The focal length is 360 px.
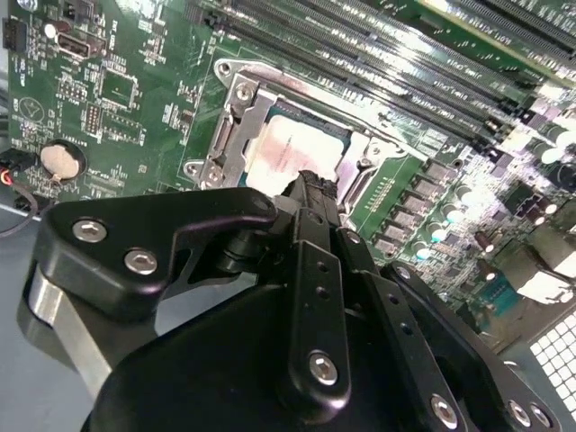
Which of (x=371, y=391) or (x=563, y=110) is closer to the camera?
(x=371, y=391)

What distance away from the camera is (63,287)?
0.221 ft

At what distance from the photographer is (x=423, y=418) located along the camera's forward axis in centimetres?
6.2

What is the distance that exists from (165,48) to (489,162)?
6.62 inches

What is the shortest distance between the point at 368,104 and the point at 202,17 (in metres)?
0.082

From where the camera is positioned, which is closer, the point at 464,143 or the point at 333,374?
the point at 333,374

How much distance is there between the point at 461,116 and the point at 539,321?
0.127 meters

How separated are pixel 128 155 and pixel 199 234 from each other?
12.4 centimetres

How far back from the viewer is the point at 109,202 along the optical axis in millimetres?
79

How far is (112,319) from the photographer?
0.067 metres

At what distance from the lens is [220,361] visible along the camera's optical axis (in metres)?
0.063

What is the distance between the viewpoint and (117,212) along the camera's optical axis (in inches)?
3.05

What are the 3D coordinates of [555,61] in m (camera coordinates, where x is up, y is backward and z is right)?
(0.066, -0.154, 0.117)

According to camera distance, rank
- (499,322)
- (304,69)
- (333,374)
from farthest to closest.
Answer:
(499,322)
(304,69)
(333,374)

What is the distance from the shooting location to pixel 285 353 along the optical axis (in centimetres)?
6.4

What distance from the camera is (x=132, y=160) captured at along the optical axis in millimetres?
192

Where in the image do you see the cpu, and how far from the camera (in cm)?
(286, 148), 17.6 cm

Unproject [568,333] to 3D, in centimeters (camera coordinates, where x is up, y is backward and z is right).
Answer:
(-6.2, -18.4, 14.7)

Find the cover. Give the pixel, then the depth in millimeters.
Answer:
(253, 114), 168 millimeters
